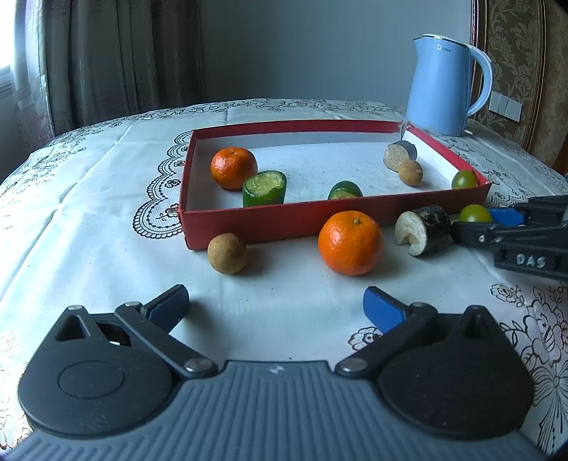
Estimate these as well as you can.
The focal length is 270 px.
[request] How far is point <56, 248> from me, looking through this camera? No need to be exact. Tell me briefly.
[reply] Approximately 18 cm.
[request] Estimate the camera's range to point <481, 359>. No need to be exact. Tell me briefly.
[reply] It's about 5 cm away.
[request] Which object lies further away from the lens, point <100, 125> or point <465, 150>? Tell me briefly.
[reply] Point <100, 125> is further away.
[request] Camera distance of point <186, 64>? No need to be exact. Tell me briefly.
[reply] 107 cm, roughly.
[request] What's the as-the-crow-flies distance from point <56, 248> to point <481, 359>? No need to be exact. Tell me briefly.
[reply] Looks like 29 cm.
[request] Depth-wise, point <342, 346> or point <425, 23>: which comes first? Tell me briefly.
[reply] Point <342, 346> is nearer.
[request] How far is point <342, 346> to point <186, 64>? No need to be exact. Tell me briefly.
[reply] That's roughly 136 cm.
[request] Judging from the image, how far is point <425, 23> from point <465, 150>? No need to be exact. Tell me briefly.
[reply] They're about 85 cm apart.
